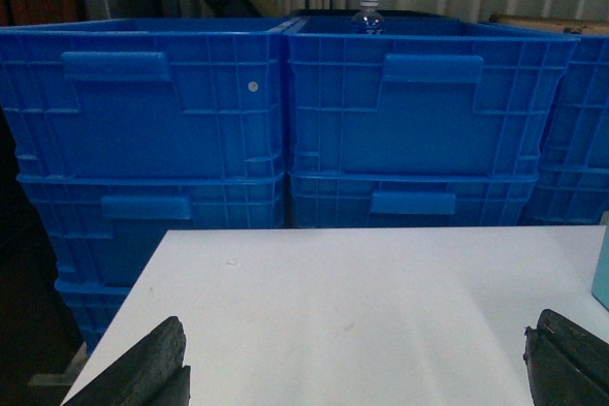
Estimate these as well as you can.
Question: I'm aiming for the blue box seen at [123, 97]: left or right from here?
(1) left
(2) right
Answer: (1) left

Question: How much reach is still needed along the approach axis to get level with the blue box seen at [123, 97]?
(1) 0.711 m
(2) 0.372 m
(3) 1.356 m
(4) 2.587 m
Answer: (2) 0.372 m

